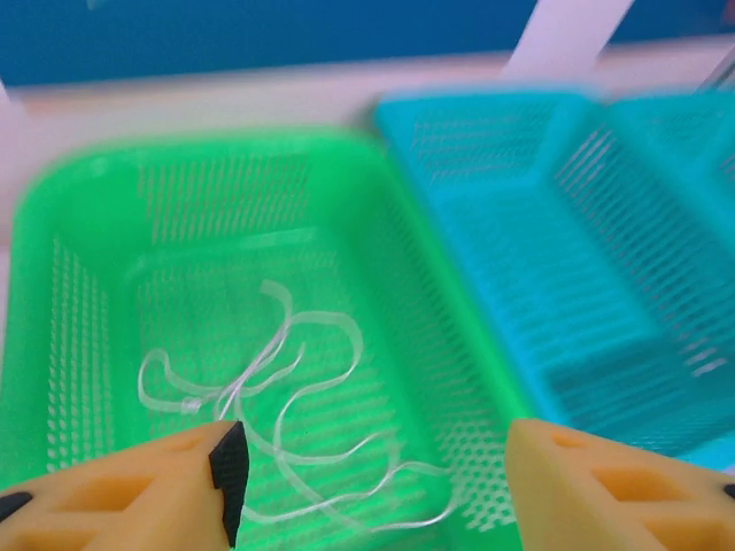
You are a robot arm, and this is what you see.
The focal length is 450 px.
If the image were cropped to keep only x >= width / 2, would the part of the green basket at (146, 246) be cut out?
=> yes
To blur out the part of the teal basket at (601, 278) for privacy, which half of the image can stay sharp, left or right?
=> left
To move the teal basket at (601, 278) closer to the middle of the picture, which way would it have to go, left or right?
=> left
